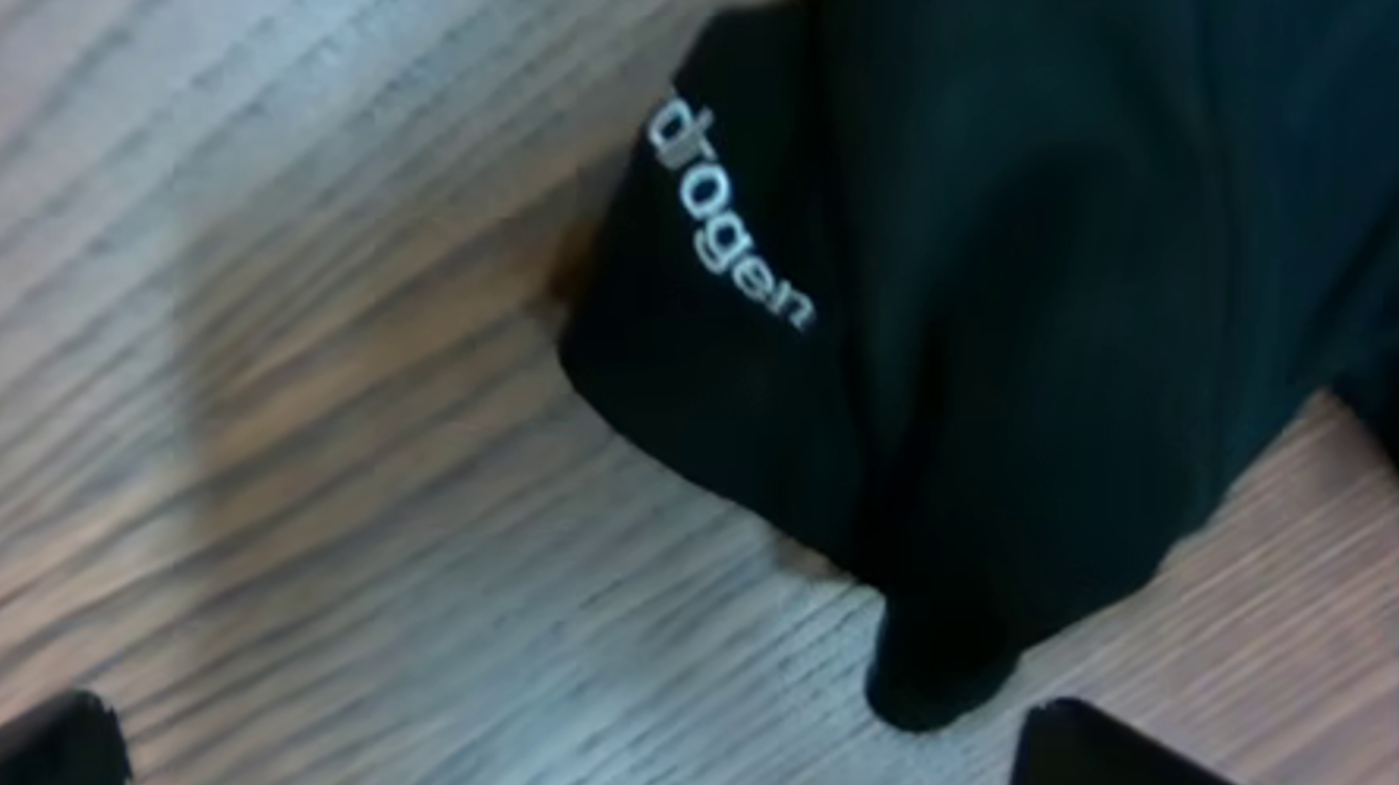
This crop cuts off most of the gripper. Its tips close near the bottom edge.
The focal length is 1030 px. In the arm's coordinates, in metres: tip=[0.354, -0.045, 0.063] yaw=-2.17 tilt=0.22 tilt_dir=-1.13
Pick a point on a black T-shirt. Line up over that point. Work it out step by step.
Black T-shirt: at (1120, 174)
Going straight down, the gripper lands at: (517, 485)
Gap right in the picture ≈ 0.088 m
Gap up in the picture ≈ 0.050 m
Picture right, in the arm's axes = (cos(yaw), sin(yaw)) = (cos(-2.17), sin(-2.17)) = (-0.564, -0.826)
Picture up, in the arm's axes = (-sin(yaw), cos(yaw)) = (0.826, -0.564)
Move = gap right × picture right + gap up × picture up = 0.088 × (-0.564, -0.826) + 0.050 × (0.826, -0.564) = (-0.008, -0.101) m
New position = tip + move = (0.354, -0.045) + (-0.008, -0.101) = (0.346, -0.146) m
Distance to move = √((-0.008)² + (-0.101)²) = 0.101 m
Already lined up (within 0.02 m)? 0.101 ≥ 0.02, so no
